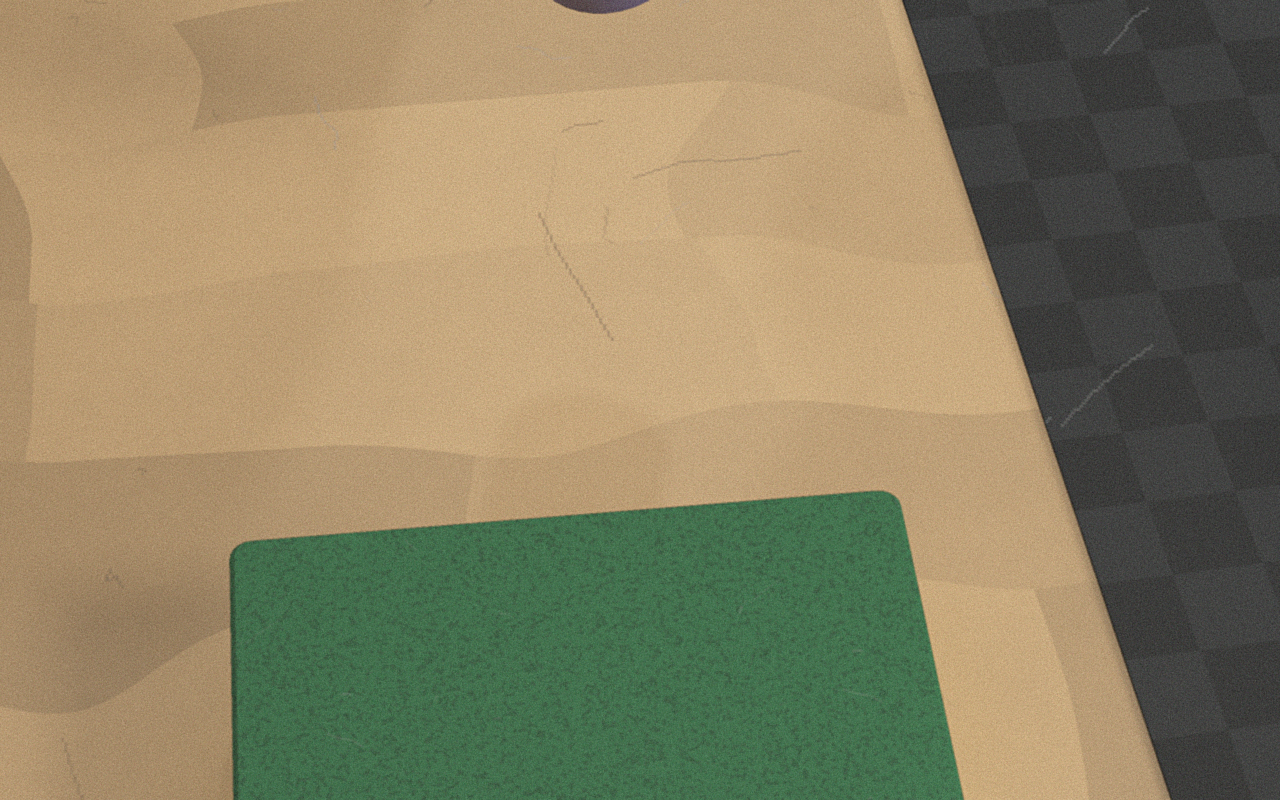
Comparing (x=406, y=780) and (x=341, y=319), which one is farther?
(x=341, y=319)

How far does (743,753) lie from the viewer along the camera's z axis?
1.448ft

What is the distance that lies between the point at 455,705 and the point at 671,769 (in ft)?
0.120

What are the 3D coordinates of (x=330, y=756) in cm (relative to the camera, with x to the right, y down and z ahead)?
(-4.9, 5.6, 44.0)

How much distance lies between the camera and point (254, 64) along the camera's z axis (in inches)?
23.26

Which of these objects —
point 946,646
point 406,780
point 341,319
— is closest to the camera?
point 406,780

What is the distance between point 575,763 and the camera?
1.443 ft

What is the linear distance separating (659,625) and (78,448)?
0.425ft

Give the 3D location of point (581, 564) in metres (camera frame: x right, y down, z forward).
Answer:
(-0.010, 0.027, 0.465)

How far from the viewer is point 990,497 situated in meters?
0.517

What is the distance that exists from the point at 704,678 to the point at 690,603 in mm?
15

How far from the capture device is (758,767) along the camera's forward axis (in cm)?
44.0

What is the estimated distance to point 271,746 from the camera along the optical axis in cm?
44.1

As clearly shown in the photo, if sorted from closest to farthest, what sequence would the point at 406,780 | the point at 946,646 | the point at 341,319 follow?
the point at 406,780 < the point at 946,646 < the point at 341,319

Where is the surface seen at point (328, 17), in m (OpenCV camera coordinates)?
(-0.067, -0.082, 0.601)

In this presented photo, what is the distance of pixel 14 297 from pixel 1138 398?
0.718 ft

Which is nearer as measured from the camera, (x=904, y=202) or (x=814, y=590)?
(x=814, y=590)

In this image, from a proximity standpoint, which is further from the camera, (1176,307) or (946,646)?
(1176,307)

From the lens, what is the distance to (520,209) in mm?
564

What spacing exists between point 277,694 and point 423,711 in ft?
0.078

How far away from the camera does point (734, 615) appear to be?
45.9 centimetres

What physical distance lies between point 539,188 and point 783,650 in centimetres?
14.8

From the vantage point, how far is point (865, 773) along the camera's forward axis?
1.440 feet
